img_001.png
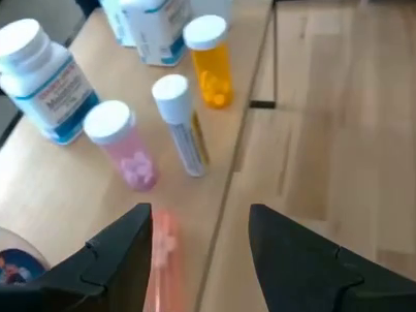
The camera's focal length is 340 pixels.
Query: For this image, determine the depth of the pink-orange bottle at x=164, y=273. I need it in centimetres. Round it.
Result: 18 cm
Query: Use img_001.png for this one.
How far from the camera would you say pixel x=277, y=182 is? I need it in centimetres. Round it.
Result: 37 cm
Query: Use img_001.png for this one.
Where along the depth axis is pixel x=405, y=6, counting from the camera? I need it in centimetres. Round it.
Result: 49 cm
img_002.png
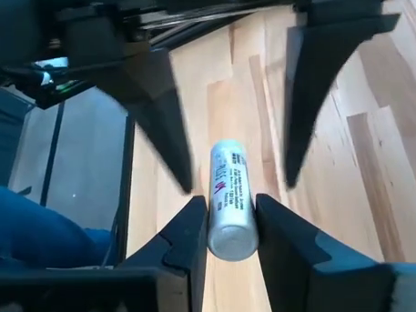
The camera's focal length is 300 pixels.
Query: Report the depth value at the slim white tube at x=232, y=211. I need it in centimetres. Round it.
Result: 9 cm
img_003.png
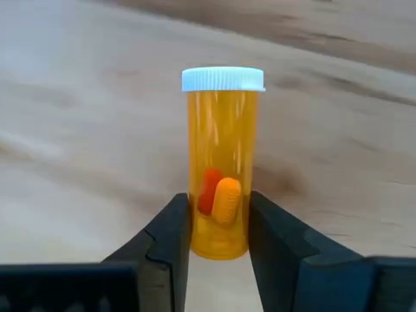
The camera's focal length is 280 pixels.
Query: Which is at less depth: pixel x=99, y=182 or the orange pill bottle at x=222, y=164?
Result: the orange pill bottle at x=222, y=164
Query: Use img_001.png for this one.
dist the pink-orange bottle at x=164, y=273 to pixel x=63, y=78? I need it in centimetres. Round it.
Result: 15 cm
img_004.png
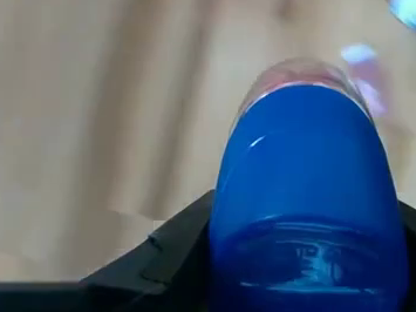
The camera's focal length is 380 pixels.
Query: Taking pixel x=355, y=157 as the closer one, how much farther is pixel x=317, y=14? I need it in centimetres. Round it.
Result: 29 cm
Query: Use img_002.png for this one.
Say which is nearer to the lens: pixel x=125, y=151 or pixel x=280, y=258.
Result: pixel x=280, y=258
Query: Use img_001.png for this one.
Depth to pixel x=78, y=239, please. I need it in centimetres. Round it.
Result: 20 cm
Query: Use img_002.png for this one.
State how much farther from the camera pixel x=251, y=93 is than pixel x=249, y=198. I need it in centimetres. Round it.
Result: 30 cm
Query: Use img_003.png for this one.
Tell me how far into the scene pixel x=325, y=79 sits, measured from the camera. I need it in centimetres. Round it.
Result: 13 cm
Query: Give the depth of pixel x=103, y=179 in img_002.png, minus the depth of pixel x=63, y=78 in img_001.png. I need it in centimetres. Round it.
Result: 146 cm
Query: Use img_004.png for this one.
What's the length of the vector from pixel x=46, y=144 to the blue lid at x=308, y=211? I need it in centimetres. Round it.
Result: 32 cm
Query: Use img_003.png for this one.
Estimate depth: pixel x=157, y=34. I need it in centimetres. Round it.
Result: 14 cm
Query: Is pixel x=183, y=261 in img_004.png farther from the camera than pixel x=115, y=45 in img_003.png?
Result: no
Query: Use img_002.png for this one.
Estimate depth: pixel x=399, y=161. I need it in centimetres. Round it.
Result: 29 cm
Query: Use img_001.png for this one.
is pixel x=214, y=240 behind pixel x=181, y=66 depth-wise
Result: no
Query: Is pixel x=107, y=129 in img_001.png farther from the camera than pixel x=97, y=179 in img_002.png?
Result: no
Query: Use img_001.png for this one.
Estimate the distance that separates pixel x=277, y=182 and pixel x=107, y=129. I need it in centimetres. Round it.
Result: 24 cm
